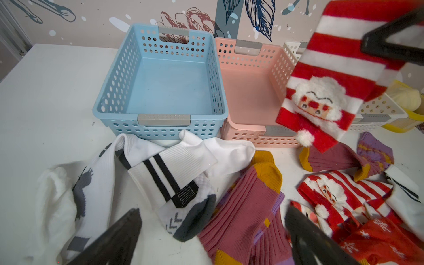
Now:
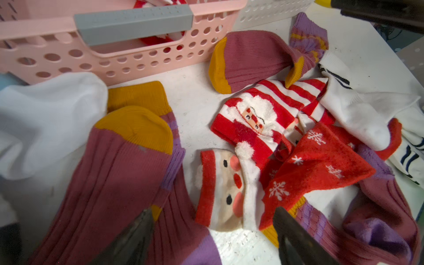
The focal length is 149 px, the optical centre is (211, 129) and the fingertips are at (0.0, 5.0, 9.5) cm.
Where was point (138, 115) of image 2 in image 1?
[270, 167]
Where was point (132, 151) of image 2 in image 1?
[260, 184]
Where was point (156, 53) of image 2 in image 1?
[276, 139]
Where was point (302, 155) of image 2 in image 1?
[369, 232]
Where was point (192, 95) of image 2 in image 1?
[286, 165]
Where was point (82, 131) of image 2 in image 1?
[236, 166]
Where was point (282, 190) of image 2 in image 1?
[352, 247]
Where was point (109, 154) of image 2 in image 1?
[251, 181]
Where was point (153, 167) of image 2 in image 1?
[269, 197]
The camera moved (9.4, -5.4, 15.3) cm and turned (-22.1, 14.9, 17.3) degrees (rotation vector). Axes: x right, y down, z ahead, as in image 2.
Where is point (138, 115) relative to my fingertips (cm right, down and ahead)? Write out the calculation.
Same point in image 1: (270, 167)
Lens distortion: small
With the camera's turn undone = (270, 167) rotated by (22.1, -14.9, -17.3) degrees = (228, 96)
Disparity in x = 228 - 138 = 90 px
Pixels from centre = 228 - 211 = 17 px
Depth = (focal length * move right - pixels from centre * move ahead) / disparity = (149 * 9.4 - 17 * 15.3) / 90 = (1400.6 - 260.1) / 90 = 1140.5 / 90 = 12.7 cm
Right of the camera = (x - centre x) * depth / focal length = (138 - 211) * 12.7 / 149 = -6.2 cm
Down from the camera = (y - centre y) * depth / focal length = (115 - 129) * 12.7 / 149 = -1.2 cm
From the fingertips = (right, down, depth) - fingertips = (-6.2, -1.2, 12.7) - (0.0, 5.0, 9.5) = (-6.2, -6.2, 3.2) cm
Is that point where the fingertips would close? no
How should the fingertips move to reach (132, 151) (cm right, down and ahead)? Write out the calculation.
Same point in image 1: (260, 184)
Lens distortion: small
With the camera's turn undone = (260, 184) rotated by (22.1, -14.9, -17.3) degrees = (223, 114)
Disparity in x = 223 - 132 = 91 px
Pixels from centre = 223 - 211 = 12 px
Depth = (focal length * move right - pixels from centre * move ahead) / disparity = (149 * 9.4 - 12 * 15.3) / 91 = (1400.6 - 183.6) / 91 = 1217 / 91 = 13.4 cm
Right of the camera: about -7.1 cm
Down from the camera: about 1.8 cm
From the fingertips = (right, down, depth) - fingertips = (-7.1, 1.8, 13.4) - (0.0, 5.0, 9.5) = (-7.1, -3.2, 3.9) cm
Is that point where the fingertips would close? no
